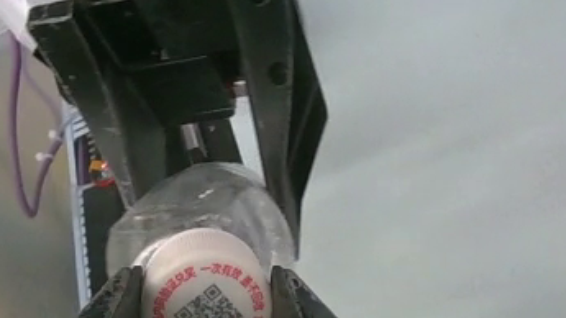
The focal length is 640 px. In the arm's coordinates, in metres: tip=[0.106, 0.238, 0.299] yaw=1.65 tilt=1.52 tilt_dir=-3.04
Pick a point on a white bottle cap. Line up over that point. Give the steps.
White bottle cap: pixel (204, 297)
Spot straight below the gripper: (208, 276)
Error right in the image ≈ 0.004 m
Error up in the image ≈ -0.011 m
Image right, in the arm's axes = (cos(yaw), sin(yaw)) = (cos(1.65), sin(1.65)) = (-0.079, 0.997)
Image up, in the arm's axes = (-sin(yaw), cos(yaw)) = (-0.997, -0.079)
Move = error right × image right + error up × image up = 0.004 × (-0.079, 0.997) + (-0.011) × (-0.997, -0.079) = (0.011, 0.005) m
Target = tip + move = (0.106, 0.238) + (0.011, 0.005) = (0.117, 0.243) m
Distance to move = √(0.011² + 0.005²) = 0.012 m
Lined up to begin with (within 0.02 m)? 0.012 < 0.02, so yes
